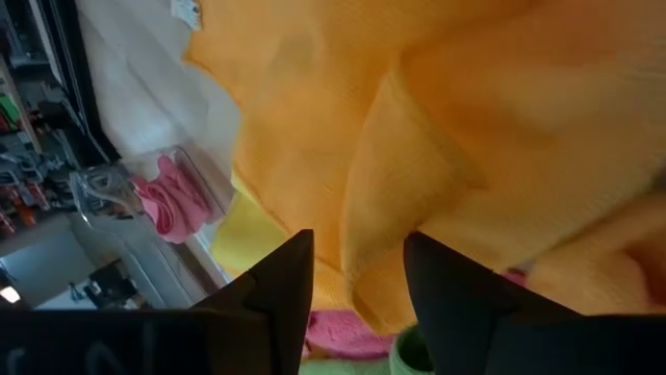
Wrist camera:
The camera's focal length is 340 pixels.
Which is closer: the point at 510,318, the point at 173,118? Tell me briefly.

It looks like the point at 510,318 is nearer.

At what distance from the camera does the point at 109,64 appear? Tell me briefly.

Maybe 42.3 centimetres.

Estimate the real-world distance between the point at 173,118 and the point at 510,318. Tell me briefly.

It comes to 38.4 centimetres.

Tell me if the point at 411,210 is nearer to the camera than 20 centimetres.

yep

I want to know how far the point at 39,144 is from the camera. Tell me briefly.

220.9 centimetres from the camera.

